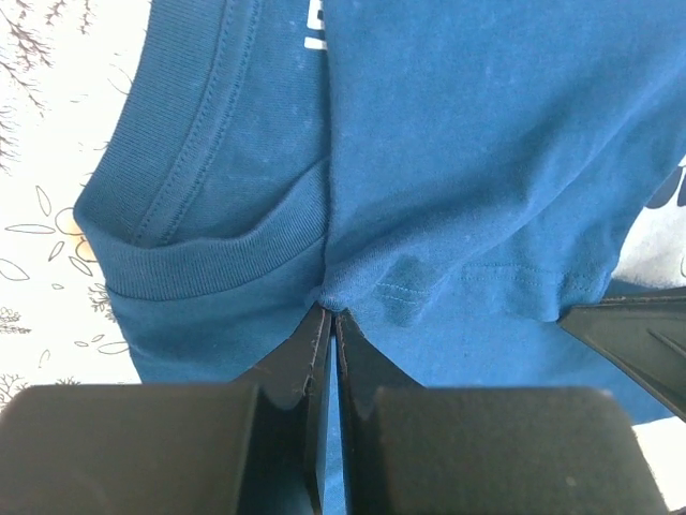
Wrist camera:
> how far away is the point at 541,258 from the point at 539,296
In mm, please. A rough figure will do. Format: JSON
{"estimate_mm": 19}
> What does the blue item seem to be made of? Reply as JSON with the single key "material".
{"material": "knit cotton fabric"}
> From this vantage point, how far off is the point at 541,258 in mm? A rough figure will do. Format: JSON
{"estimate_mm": 190}
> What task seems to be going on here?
Folding a shirt
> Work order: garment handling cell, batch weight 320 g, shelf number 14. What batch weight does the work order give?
320 g
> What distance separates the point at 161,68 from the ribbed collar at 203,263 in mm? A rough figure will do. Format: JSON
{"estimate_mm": 55}
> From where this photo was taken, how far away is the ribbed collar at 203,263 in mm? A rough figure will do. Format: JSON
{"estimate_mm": 127}
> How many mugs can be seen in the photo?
There are no mugs in the photo.
